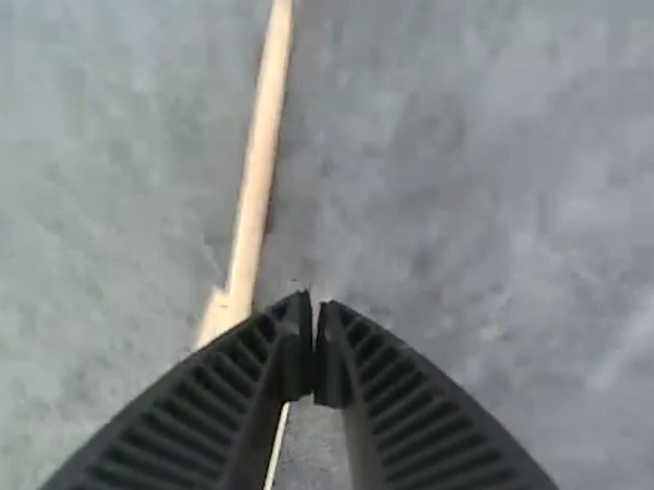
The depth of the loose chopstick @ (262, 153) is 6.3 in.
A string stretched from the surface at (592, 395) to the loose chopstick @ (262, 153) would measure 3.6 in.
Of the surface at (163, 280) and the surface at (645, 379), the shallower in depth is the surface at (645, 379).
The picture puts the surface at (440, 430) at a depth of 3.8 in.
